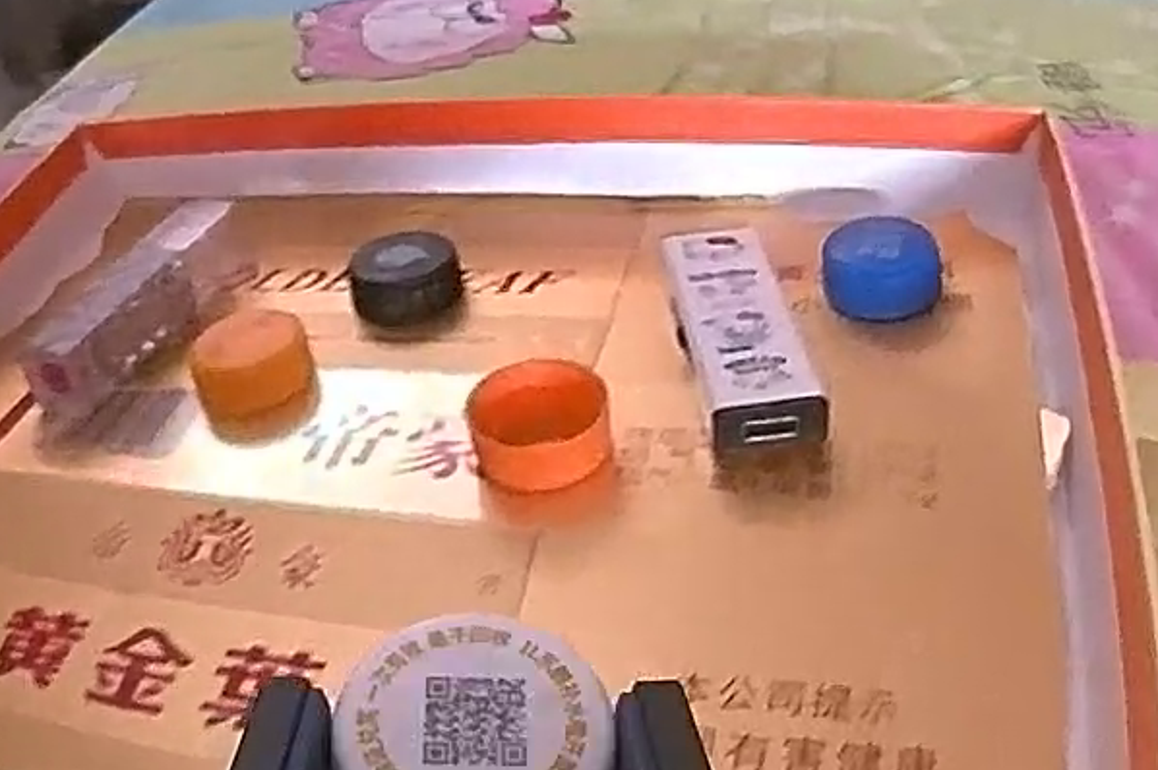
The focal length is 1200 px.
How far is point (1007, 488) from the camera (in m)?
0.226
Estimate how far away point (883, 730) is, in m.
0.192
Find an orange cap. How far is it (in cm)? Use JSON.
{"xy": [541, 418], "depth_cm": 25.1}
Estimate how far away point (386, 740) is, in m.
0.117
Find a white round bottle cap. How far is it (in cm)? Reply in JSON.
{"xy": [465, 734], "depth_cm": 11.7}
